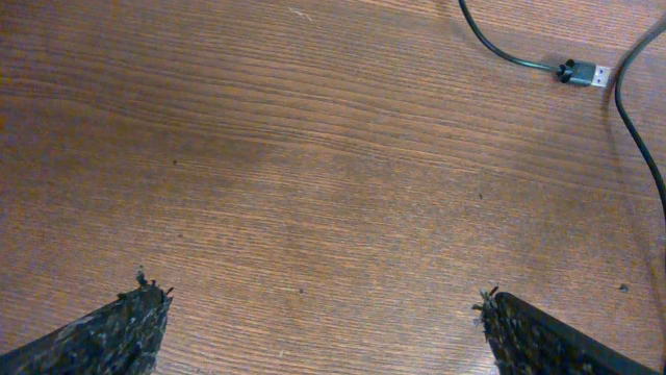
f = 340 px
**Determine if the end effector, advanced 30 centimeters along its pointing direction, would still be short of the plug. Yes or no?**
no

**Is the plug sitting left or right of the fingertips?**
right

